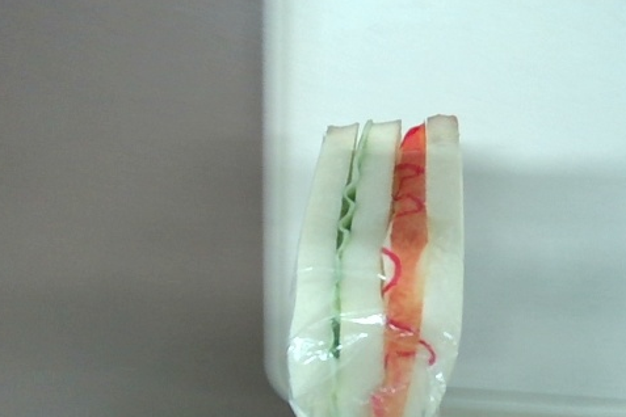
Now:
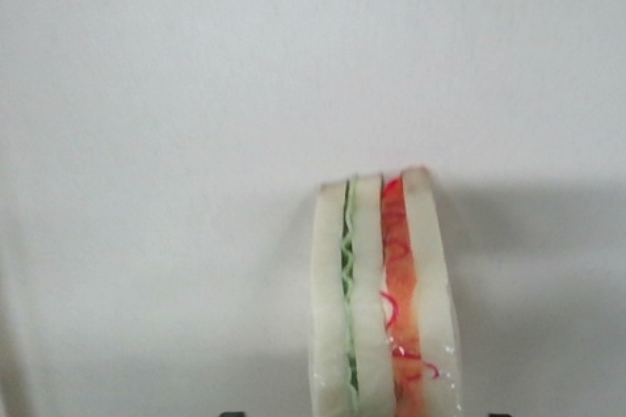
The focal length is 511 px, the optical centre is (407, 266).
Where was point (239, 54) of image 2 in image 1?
[517, 55]
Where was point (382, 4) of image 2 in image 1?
out of view
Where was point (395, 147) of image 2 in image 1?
[621, 140]
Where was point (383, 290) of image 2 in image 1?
moved
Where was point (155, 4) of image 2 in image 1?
[461, 10]
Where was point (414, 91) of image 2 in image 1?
out of view
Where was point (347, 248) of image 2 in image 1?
moved
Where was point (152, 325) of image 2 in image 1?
hidden
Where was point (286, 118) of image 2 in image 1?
[542, 109]
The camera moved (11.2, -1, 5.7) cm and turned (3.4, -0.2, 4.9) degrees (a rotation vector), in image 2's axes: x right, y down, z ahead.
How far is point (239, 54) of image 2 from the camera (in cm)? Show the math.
In image 1: (517, 55)
Lens distortion: small
With the camera's turn undone = (517, 55) rotated by (-3.4, 0.2, -4.9) degrees = (500, 81)
Shift in x = 500 - 239 = 261 px
Pixels from centre = 500 - 407 = 93 px
Depth = (focal length · move right - pixels from centre · move ahead) / shift = (511 · 11.2 - 93 · 5.7) / 261 = (5723.2 - 530.1) / 261 = 5193.1 / 261 = 19.9 cm
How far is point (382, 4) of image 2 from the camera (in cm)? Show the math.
In image 1: out of view, so can't triangulate
Depth ≈ 19.3 cm
